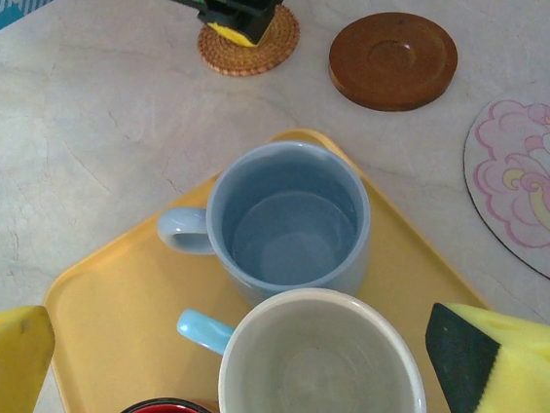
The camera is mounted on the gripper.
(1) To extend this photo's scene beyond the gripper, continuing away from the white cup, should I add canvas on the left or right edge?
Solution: Left
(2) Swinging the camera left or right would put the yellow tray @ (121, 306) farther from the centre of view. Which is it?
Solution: Right
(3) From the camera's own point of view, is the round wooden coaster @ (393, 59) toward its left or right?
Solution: Right
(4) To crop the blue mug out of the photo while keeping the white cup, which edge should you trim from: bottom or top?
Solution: Top
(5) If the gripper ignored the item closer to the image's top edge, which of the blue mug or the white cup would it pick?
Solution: The white cup
